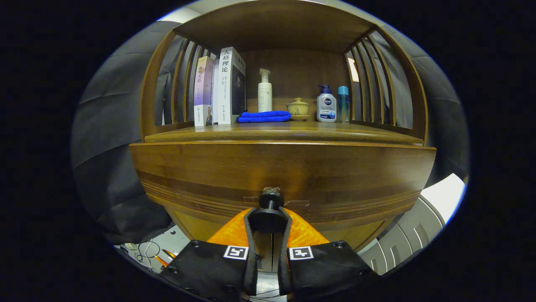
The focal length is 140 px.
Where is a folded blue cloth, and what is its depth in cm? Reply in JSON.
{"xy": [264, 116], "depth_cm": 33.2}
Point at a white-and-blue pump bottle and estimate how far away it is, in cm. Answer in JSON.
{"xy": [326, 105], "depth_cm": 36.4}
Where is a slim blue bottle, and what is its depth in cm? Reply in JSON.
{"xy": [343, 104], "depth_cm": 36.1}
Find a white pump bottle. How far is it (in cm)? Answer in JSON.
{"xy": [264, 90], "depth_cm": 35.9}
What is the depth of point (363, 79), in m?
0.294
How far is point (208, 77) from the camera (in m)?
0.281
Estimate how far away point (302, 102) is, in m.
0.375
